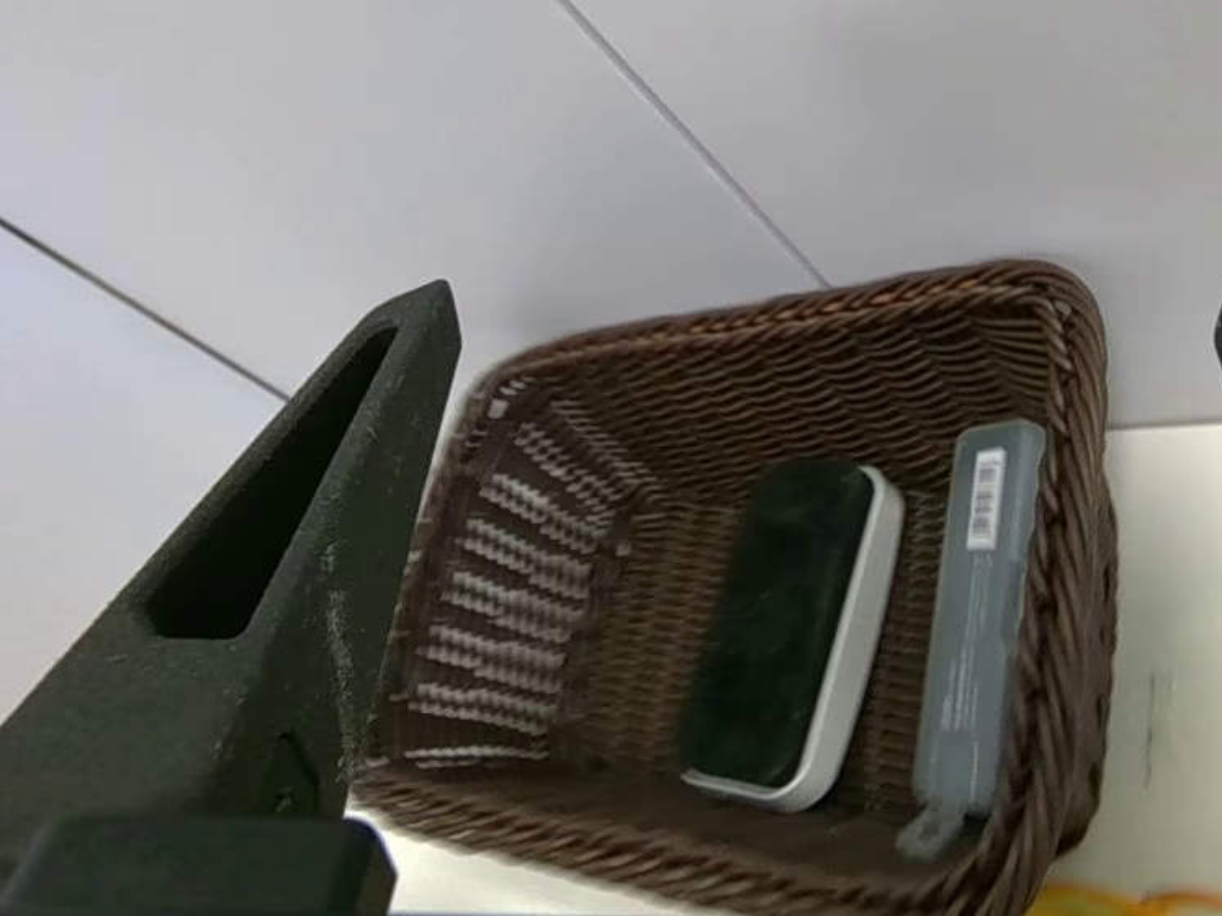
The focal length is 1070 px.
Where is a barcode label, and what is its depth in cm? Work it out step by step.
Pixel: (990, 457)
Edges: (979, 549), (990, 450)
Size in pixels = √((990 − 979)² + (549 − 450)²) = 100 px
Real size ≈ 3.5 cm
Distance = focal length × real size / size in pixels = 1070 × 3.5 / 100 = 37.5 cm
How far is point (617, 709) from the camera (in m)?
0.48
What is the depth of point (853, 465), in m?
0.44
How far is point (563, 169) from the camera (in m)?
0.39
